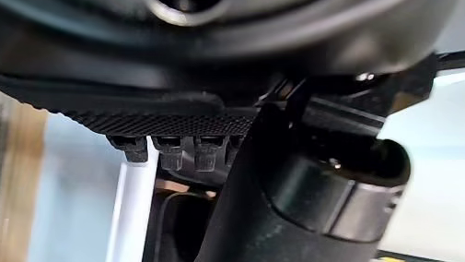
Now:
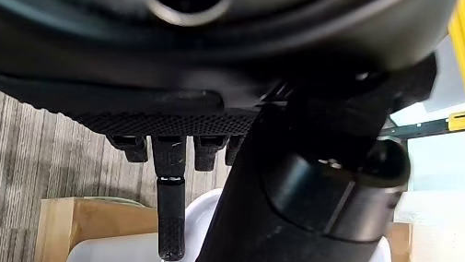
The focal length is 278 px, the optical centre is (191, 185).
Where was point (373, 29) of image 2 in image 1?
on the gripper
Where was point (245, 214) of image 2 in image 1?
on the gripper
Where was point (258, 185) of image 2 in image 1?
on the gripper
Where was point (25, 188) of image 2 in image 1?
out of view
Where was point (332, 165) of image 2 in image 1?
on the gripper
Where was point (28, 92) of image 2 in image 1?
on the gripper
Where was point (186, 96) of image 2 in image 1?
on the gripper
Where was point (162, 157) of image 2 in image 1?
on the gripper
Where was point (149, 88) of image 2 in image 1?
on the gripper
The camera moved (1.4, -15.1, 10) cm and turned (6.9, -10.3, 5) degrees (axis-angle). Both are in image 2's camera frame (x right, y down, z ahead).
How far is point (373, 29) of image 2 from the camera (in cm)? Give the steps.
Same point in image 1: it moves with the camera, so can't triangulate
Depth by eye ≈ 4.9 cm
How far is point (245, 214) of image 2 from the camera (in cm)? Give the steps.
Same point in image 1: it moves with the camera, so can't triangulate
Depth by eye ≈ 6.7 cm
